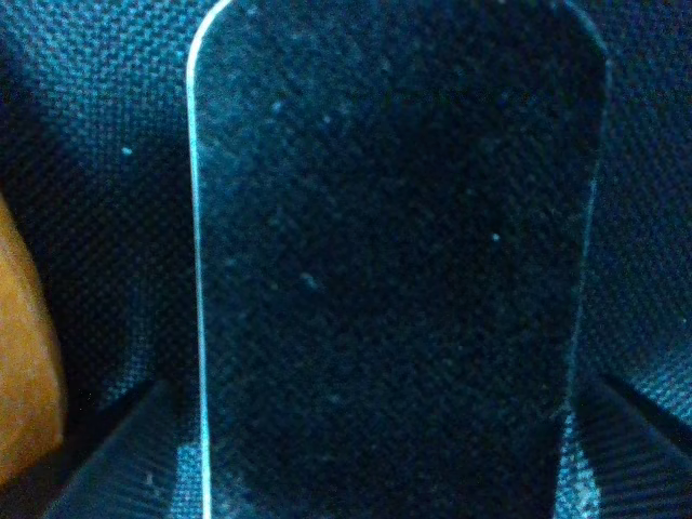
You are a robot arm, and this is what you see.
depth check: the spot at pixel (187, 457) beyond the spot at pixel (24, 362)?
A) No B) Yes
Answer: B
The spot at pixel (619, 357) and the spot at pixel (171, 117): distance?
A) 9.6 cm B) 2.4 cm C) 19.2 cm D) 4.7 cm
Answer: A
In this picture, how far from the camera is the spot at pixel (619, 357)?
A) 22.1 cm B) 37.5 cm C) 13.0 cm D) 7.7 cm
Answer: C
